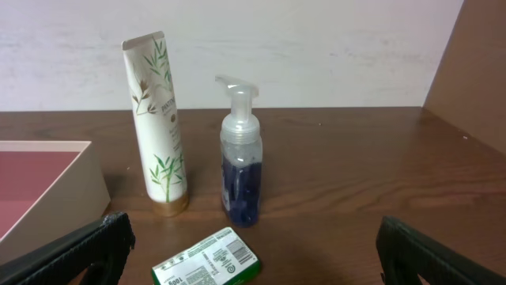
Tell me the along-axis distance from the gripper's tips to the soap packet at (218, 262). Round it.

10 centimetres.

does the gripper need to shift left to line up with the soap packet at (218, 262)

Yes.

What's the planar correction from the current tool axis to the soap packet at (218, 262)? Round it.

3 centimetres left / 13 centimetres down.

